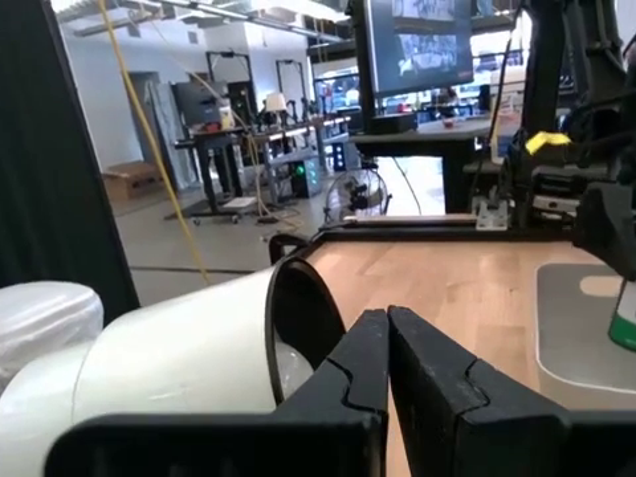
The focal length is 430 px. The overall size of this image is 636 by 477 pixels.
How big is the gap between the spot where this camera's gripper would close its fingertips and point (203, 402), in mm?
86

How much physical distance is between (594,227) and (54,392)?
351 mm

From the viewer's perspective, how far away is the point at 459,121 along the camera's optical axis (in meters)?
1.294

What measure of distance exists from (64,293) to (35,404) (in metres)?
1.566

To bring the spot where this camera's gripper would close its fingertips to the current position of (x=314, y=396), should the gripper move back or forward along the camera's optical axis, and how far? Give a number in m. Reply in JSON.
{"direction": "back", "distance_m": 0.046}

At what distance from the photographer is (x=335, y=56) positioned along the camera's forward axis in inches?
197.26

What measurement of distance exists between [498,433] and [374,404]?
18mm

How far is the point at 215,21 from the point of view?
503.4 cm

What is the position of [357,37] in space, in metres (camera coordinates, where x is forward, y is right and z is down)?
(1.195, 0.111, -0.560)

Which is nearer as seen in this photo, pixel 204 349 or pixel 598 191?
pixel 204 349

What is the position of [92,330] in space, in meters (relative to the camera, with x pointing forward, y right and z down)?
(1.512, -0.775, 0.317)

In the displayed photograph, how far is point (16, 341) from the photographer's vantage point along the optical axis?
4.430 ft

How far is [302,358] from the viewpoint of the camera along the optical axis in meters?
0.246

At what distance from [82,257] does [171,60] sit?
3.590m

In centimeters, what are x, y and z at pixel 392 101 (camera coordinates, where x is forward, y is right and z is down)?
(128.0, 22.6, -41.1)

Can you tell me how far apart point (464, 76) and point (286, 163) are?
11.225ft

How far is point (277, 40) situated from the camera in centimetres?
512.6

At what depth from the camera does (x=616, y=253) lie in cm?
27.7

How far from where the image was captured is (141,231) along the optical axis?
182.40 inches

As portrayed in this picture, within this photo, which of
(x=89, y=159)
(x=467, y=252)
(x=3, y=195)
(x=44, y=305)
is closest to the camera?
(x=467, y=252)

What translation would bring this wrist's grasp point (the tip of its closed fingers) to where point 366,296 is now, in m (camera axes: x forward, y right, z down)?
(0.473, 0.050, 0.058)

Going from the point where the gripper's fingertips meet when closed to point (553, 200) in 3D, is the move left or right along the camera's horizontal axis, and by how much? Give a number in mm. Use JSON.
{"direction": "right", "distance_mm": 181}

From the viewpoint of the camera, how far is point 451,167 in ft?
3.771

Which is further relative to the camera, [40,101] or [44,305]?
[40,101]

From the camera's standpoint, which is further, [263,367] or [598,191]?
[598,191]

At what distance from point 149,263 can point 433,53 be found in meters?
2.965

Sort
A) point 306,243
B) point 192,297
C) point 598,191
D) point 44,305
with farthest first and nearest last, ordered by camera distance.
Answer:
point 44,305
point 306,243
point 598,191
point 192,297
